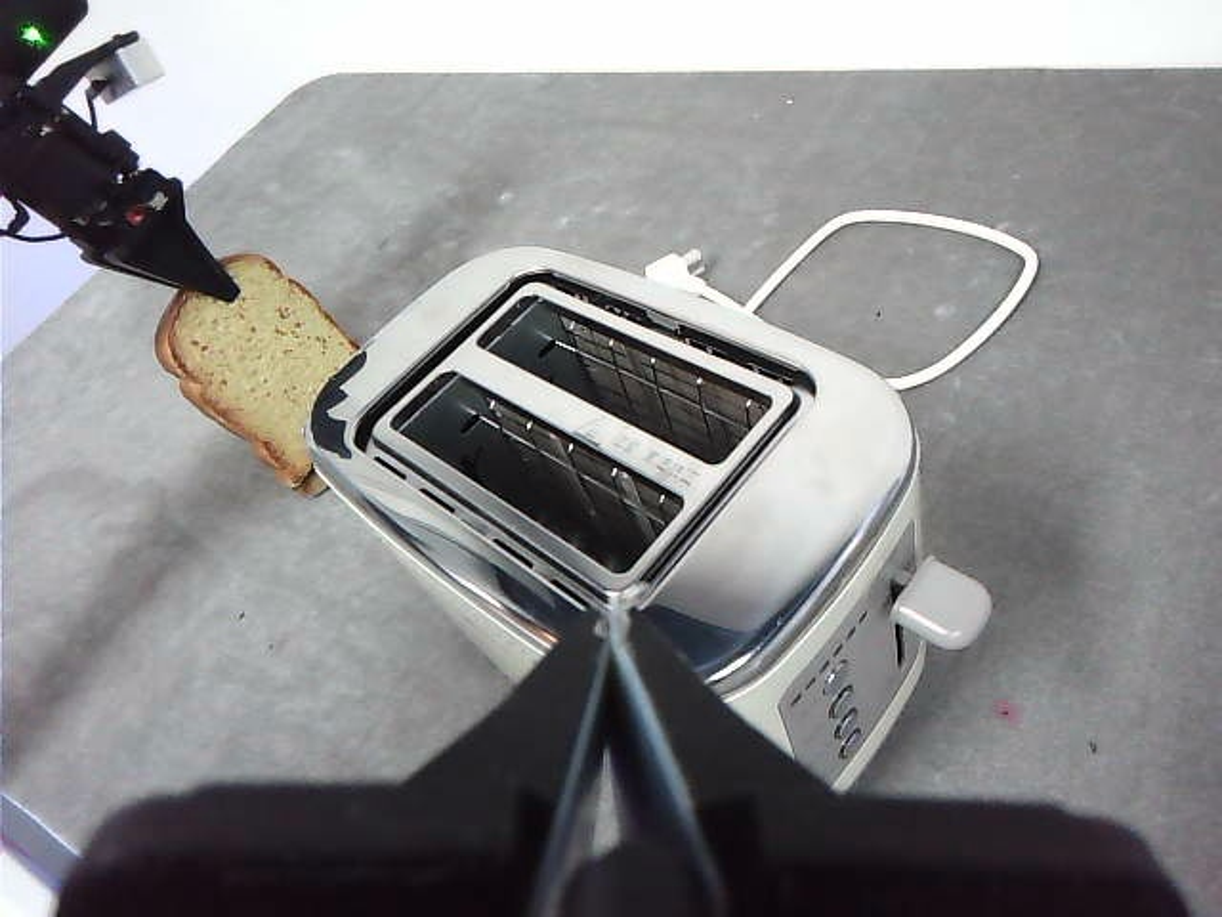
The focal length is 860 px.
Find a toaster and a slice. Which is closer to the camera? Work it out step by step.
Toaster: at (579, 438), depth: about 32.6 cm
Slice: at (252, 358), depth: about 55.7 cm
Comparison: 32.6 < 55.7
Closer to the camera: toaster
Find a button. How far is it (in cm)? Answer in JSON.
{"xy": [842, 702], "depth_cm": 32.3}
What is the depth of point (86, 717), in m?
0.55
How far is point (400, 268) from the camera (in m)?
0.77
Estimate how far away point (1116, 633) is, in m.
0.41
